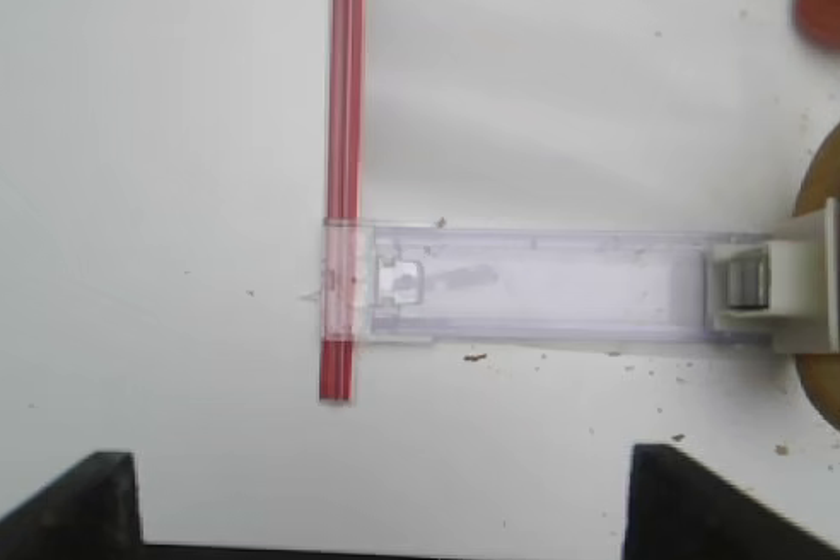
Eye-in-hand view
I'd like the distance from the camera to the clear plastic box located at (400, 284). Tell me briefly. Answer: Somewhere near 26.9 centimetres.
